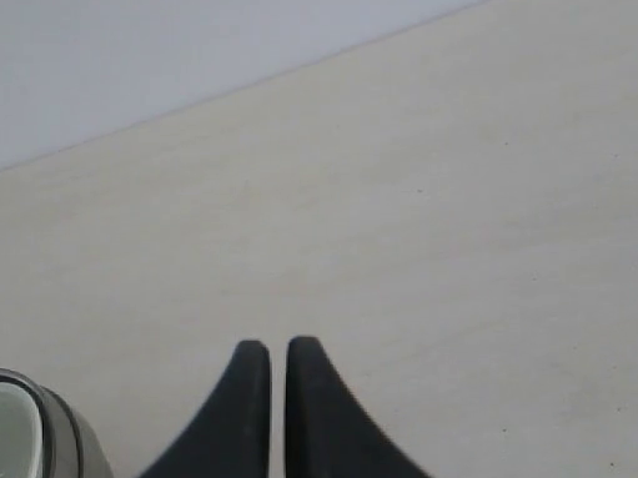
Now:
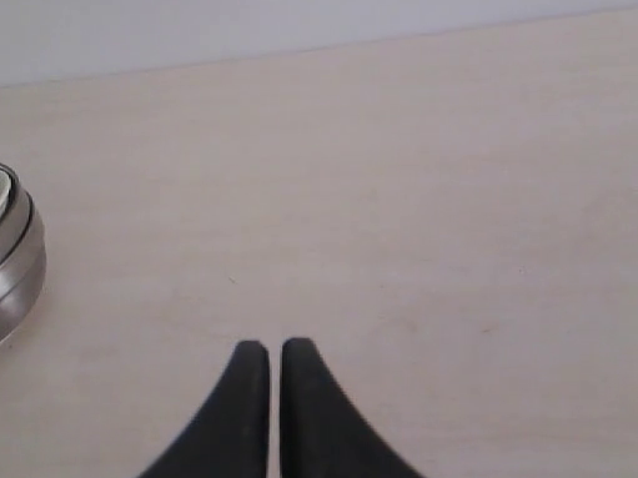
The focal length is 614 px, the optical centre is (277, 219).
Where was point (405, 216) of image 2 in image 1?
[606, 321]
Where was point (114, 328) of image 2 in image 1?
out of view
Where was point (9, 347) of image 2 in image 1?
out of view
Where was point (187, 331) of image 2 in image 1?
out of view
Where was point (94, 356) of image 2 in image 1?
out of view
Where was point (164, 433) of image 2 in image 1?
out of view
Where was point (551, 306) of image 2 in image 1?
out of view
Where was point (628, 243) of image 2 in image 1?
out of view
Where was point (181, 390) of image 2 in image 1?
out of view
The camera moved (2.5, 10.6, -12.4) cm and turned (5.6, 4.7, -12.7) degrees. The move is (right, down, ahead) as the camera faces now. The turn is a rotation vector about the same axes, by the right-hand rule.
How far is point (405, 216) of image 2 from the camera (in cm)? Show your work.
Match in image 1: (606, 321)
Lens distortion: small
With the camera's turn undone = (606, 321) rotated by (-5.6, -4.7, 12.7) degrees = (516, 443)
Parallax in y = 443 - 216 = 227 px
Pixels from centre = 443 - 219 = 224 px
Depth = (focal length * move down - pixels from centre * move ahead) / parallax = (614 * 10.6 - 224 * (-12.4)) / 227 = (6508.4 - (-2777.6)) / 227 = 9286 / 227 = 40.9 cm
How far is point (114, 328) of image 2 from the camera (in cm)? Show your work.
Match in image 1: out of view, so can't triangulate
Depth by eye ≈ 37.4 cm
